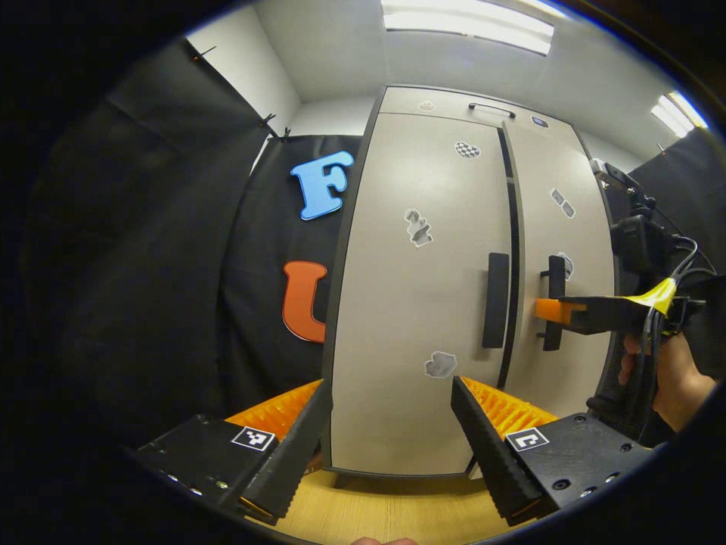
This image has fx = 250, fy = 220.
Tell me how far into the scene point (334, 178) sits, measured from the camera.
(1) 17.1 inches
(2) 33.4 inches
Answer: 2
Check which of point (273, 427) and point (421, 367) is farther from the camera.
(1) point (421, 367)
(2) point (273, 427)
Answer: 1
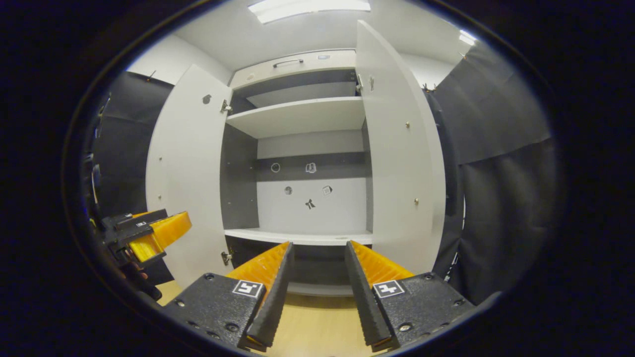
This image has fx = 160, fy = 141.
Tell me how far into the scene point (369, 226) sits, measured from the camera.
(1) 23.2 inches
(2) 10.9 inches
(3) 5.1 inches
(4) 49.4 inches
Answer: 1
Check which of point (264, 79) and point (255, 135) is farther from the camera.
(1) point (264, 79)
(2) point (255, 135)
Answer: 2
